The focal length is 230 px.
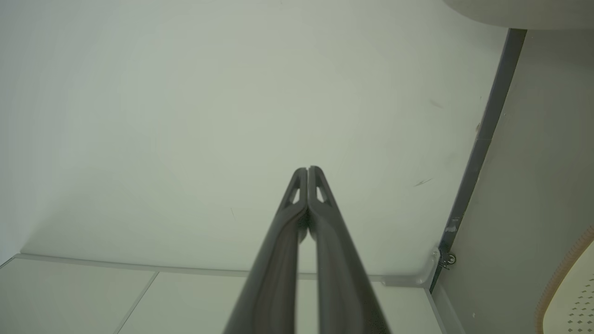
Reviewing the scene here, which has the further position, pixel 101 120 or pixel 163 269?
pixel 163 269

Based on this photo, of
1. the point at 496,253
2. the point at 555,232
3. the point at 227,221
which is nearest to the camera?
the point at 555,232

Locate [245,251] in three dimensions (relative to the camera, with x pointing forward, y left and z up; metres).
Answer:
(1.033, 0.234, -0.296)

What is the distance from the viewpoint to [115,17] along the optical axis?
1.889 feet

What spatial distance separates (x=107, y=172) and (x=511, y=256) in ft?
4.48

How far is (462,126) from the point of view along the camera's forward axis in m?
0.71

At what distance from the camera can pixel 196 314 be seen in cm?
91.2

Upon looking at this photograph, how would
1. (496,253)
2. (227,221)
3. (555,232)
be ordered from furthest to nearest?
1. (227,221)
2. (496,253)
3. (555,232)

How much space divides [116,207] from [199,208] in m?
0.35

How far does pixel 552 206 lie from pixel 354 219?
563 millimetres

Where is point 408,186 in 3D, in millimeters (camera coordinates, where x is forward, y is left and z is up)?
(835, -400, -4)

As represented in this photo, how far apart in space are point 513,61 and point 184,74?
91.1cm

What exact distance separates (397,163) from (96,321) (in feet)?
4.20

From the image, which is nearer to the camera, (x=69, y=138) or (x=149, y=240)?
(x=69, y=138)

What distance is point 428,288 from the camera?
3.358 feet

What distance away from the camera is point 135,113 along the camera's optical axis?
0.71 m

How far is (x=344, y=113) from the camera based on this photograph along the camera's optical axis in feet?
2.32

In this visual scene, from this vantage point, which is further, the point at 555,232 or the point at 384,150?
the point at 384,150

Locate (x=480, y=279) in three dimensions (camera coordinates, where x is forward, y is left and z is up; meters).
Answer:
(0.787, -0.636, -0.329)

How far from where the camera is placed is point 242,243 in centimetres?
100.7

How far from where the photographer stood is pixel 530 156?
23.08 inches

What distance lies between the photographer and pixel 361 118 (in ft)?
2.33

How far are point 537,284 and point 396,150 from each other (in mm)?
511
